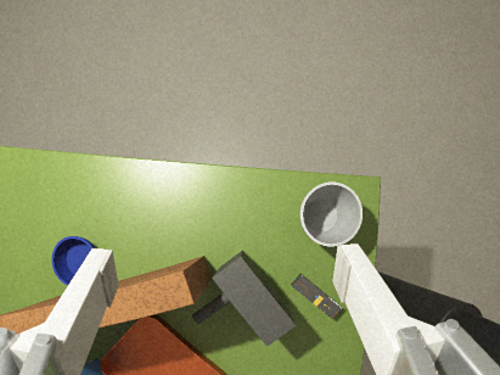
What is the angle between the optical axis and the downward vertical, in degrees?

5°

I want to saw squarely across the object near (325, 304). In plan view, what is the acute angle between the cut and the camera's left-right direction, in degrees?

49°

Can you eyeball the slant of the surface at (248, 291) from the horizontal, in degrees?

0°

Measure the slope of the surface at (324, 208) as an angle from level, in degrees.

0°

